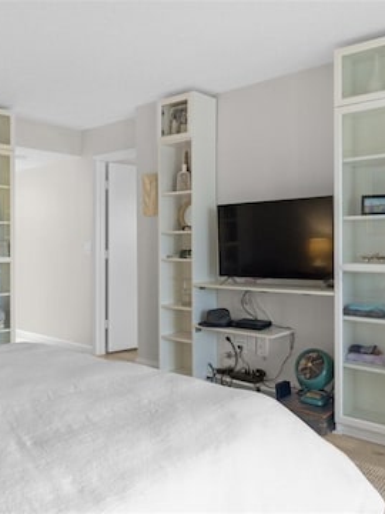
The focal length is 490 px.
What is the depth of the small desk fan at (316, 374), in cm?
330.3
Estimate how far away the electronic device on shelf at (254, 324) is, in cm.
364.2
